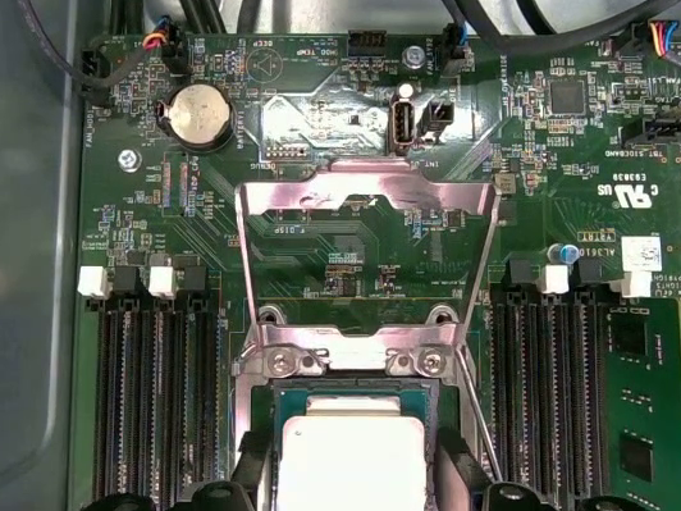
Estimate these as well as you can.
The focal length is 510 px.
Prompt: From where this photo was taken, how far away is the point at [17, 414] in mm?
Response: 136 mm.

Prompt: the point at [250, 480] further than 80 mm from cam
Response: Yep.

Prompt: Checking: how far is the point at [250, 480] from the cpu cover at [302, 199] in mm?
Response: 85 mm.

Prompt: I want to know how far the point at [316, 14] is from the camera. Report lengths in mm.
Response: 186 mm.

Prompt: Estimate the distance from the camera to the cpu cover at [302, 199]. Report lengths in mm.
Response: 165 mm.

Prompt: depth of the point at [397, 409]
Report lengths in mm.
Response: 155 mm.

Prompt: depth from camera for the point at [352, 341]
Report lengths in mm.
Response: 158 mm.

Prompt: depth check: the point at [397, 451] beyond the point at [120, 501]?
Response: Yep.

